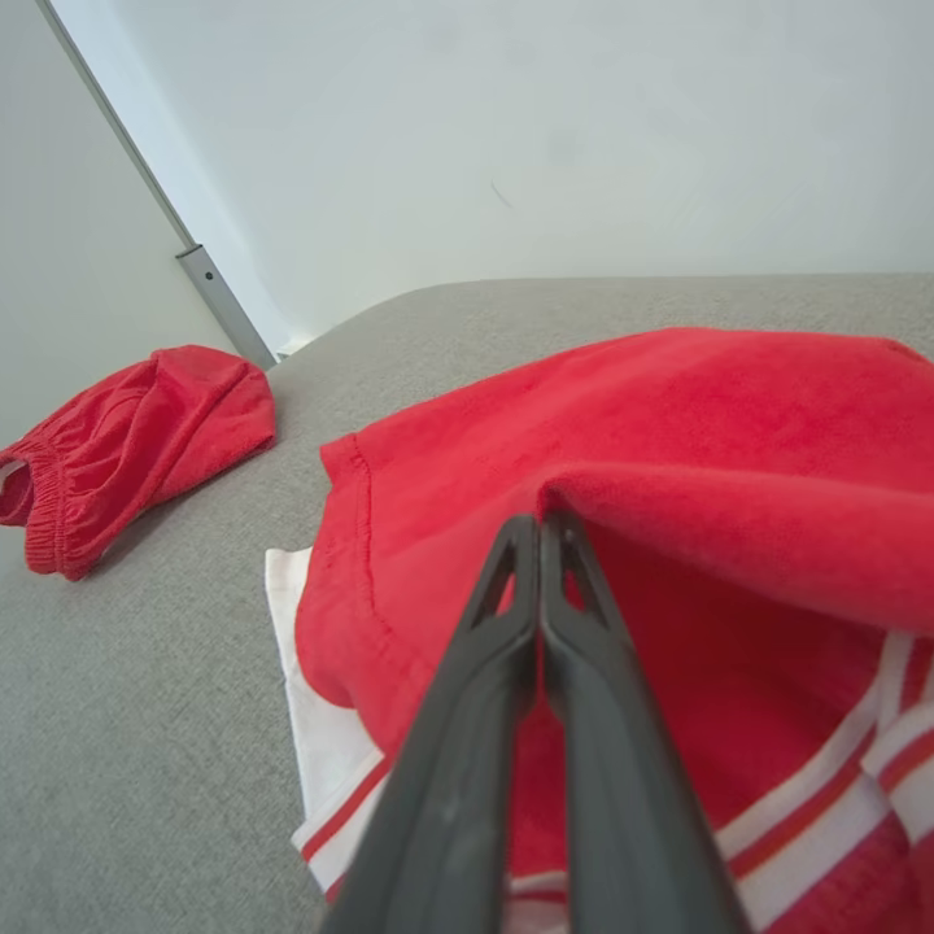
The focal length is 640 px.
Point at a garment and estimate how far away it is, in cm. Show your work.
Location: (167, 423)
Edges: (20, 525), (250, 363)
Size in the image = √((250 - 20)² + (525 - 363)²) = 281 px
Real size ≈ 13.6 cm
Distance = focal length × real size / size in the image = 640 × 13.6 / 281 = 31.0 cm
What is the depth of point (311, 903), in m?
0.151
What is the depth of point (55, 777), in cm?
22.0
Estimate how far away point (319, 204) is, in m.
0.808
